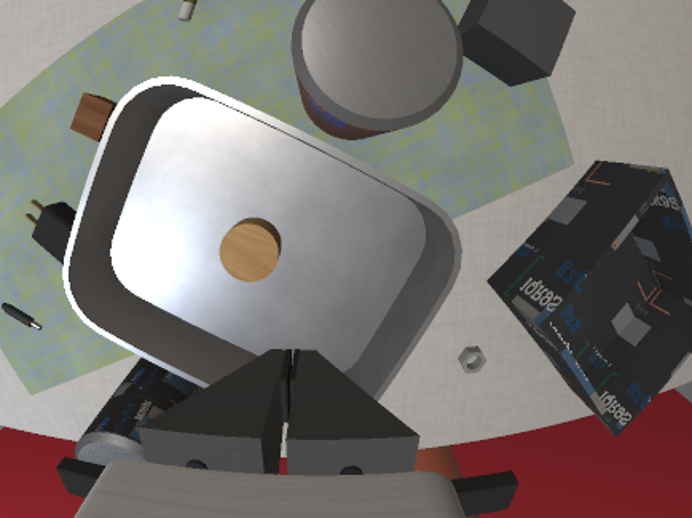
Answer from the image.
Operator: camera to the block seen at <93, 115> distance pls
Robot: It's roughly 0.222 m from the lens.
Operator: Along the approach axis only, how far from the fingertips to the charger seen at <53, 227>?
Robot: Still 0.097 m.
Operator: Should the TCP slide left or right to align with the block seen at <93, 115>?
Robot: Left, that's it.
